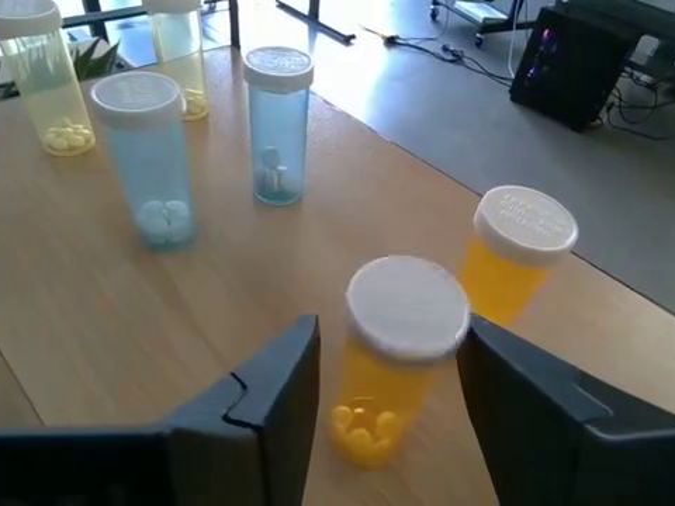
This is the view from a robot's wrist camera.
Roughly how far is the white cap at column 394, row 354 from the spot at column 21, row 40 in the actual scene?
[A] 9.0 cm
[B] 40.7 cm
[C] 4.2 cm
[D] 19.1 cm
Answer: [D] 19.1 cm
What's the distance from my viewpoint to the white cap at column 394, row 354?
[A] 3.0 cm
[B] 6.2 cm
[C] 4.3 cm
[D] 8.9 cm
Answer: [D] 8.9 cm
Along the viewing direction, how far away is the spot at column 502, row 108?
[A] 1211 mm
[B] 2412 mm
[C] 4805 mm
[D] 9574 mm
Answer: [B] 2412 mm
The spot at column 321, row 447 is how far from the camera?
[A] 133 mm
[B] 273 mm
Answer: [A] 133 mm
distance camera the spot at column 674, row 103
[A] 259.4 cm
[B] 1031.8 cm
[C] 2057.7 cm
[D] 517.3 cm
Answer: [A] 259.4 cm
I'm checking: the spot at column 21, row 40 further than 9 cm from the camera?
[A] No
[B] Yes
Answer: [B] Yes
